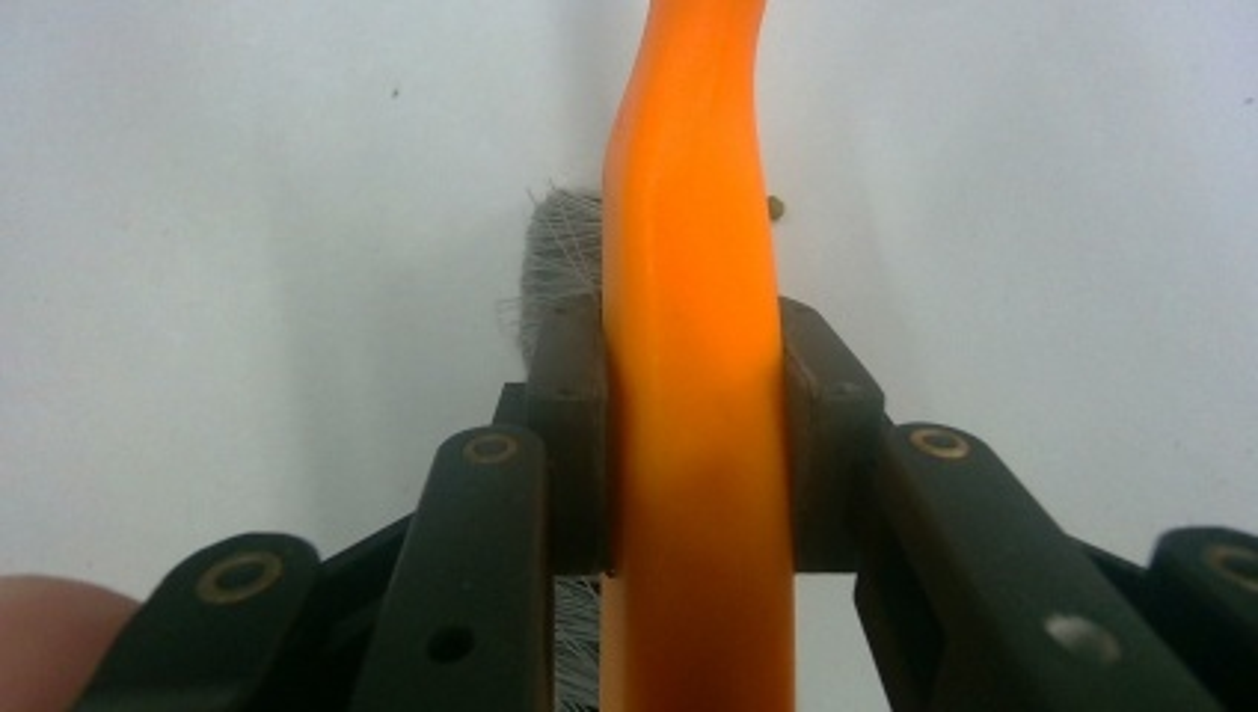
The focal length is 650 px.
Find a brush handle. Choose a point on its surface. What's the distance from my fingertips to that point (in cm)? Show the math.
Where the fingertips would meet: pixel (679, 393), depth: about 11.2 cm
Brush handle: pixel (689, 298), depth: about 8.6 cm
Forward = object depth - fingertip depth = 8.6 - 11.2 = -2.6 cm
Right of the fingertips: about -0.1 cm
Down from the fingertips: about -1.4 cm
Total distance = sqrt(forward^2 + right^2 + down^2) = sqrt((-2.6)^2 + (-0.1)^2 + (-1.4)^2) = 3.0 cm
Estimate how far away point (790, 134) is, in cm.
15.4
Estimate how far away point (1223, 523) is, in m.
0.143
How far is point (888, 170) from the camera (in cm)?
15.3
